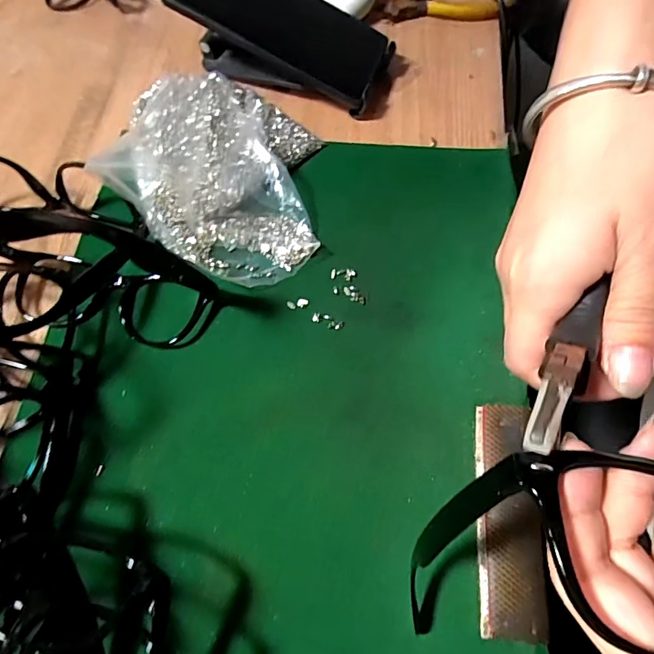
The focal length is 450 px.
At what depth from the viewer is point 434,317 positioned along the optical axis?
295mm

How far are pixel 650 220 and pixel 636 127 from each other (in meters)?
0.030

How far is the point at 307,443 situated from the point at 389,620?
0.334 ft

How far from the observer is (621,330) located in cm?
15.2

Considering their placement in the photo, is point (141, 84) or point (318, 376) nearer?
point (318, 376)

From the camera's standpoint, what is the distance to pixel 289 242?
0.318 metres

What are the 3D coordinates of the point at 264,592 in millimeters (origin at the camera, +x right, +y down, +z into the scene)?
(-34, 145, 245)

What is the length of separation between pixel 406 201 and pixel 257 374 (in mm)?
166

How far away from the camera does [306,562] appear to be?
0.250 m

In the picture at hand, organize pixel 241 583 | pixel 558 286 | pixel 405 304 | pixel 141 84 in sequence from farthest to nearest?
pixel 141 84, pixel 405 304, pixel 241 583, pixel 558 286

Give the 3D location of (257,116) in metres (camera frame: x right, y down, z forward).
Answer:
(-0.052, -0.158, 0.335)

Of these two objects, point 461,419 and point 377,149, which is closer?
point 461,419

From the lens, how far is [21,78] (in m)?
0.403

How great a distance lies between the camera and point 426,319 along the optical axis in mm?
295

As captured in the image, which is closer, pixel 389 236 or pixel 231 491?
pixel 231 491

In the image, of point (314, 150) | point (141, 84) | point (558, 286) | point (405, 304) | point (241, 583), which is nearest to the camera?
point (558, 286)

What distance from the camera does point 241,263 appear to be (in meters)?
0.318

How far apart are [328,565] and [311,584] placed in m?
0.013

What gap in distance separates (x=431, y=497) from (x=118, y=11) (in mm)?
510

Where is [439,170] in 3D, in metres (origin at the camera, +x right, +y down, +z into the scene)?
(0.085, -0.118, 0.339)

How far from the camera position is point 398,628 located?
23.4 centimetres

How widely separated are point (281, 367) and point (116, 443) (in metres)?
0.111

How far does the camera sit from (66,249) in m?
0.331
